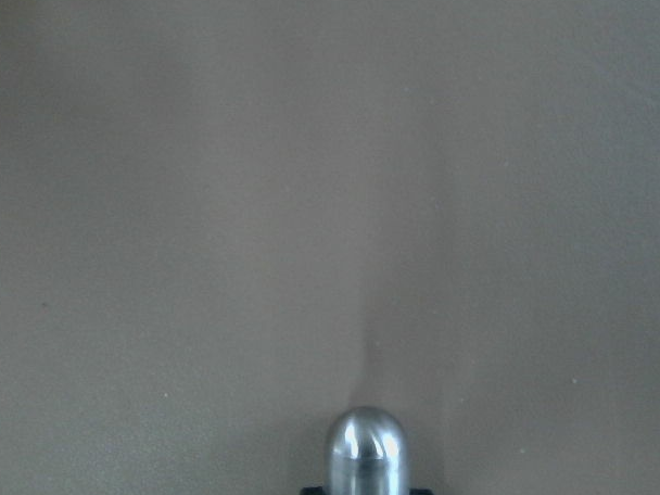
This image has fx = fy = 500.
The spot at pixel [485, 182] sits 14.6 centimeters from the camera.
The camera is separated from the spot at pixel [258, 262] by 15.5 centimeters.
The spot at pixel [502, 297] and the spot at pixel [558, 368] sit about 2.7 centimeters from each other.
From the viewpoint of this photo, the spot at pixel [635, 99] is 13.9 centimeters away.
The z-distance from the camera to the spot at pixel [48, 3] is 15.1 centimeters.
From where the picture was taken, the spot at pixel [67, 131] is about 15.6 centimeters away.
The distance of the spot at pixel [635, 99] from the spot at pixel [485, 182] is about 4.6 centimeters.
